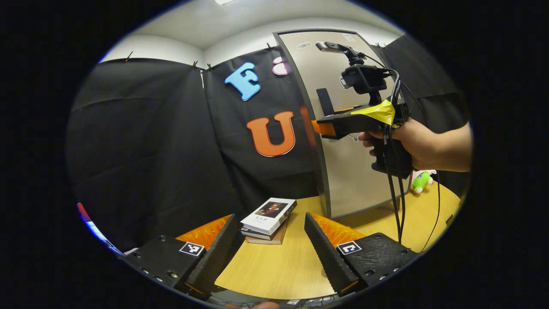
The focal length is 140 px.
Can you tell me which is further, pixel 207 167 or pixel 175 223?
pixel 207 167

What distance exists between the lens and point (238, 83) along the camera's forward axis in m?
0.85

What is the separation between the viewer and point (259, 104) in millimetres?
857

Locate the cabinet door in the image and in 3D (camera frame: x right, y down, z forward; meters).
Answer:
[342,180], at (0.223, 0.090, 0.388)

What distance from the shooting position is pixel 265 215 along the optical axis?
1.829 ft

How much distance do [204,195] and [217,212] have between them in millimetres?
169

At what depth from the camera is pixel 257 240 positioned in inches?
19.35

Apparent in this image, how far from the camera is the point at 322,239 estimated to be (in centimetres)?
8.8

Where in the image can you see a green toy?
(421, 181)

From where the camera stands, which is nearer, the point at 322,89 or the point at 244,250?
the point at 322,89

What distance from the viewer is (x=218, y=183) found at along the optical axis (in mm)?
847

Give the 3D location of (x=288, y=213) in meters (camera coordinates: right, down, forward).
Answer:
(0.076, 0.307, 0.588)

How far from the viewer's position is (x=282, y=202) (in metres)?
0.65

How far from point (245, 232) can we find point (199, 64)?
1.40 meters

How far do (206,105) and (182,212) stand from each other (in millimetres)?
819

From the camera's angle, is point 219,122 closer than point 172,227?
No

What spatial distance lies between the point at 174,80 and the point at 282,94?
76.5cm

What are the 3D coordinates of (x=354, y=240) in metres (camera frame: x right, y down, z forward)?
(0.061, 0.071, 0.069)

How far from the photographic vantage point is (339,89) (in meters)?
0.33
